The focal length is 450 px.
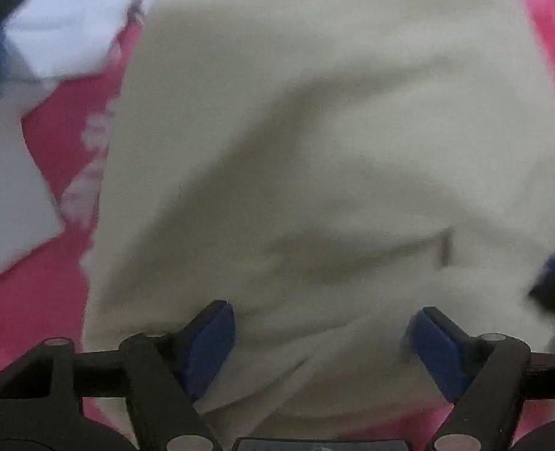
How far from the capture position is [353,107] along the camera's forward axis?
18.8cm

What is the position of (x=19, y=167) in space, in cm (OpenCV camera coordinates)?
(-14.0, -2.9, 21.1)

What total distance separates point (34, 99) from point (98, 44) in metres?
0.052

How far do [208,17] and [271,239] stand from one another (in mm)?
111

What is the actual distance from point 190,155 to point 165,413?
105 millimetres

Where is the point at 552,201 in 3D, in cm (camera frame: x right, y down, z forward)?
(13.4, -1.1, 18.9)

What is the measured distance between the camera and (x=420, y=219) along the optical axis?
16.6cm

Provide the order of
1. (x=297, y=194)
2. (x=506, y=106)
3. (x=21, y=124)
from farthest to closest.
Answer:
(x=21, y=124) → (x=506, y=106) → (x=297, y=194)

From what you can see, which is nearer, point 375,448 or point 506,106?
point 375,448

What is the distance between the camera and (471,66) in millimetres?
207

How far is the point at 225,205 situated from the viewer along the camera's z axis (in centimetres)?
15.8

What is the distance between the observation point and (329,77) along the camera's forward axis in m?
0.185

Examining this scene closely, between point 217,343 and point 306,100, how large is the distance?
0.107 meters

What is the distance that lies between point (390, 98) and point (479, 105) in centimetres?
4.9

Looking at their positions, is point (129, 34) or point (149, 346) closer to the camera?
point (149, 346)

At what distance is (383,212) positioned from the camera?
165 millimetres

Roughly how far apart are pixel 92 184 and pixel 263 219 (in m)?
0.112

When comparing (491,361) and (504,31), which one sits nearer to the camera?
(491,361)

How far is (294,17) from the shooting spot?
0.652 feet

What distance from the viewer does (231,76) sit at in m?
0.177

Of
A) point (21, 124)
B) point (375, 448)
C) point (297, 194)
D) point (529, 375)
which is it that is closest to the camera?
point (375, 448)

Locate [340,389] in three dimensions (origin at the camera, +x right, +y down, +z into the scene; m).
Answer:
(0.020, 0.055, 0.141)

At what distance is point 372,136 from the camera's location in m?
0.183
